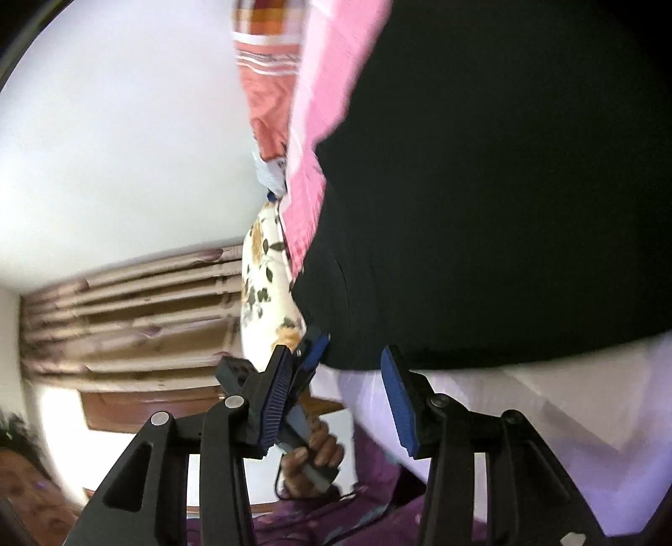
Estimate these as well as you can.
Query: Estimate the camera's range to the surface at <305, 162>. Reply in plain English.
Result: That's 0.435 m.
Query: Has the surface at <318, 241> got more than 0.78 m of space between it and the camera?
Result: no
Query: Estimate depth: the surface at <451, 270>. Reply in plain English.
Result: Its depth is about 0.117 m.
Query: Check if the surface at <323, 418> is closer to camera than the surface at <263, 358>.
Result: no
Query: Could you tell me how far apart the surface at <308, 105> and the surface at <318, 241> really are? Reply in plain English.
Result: Somewhere around 0.242 m.
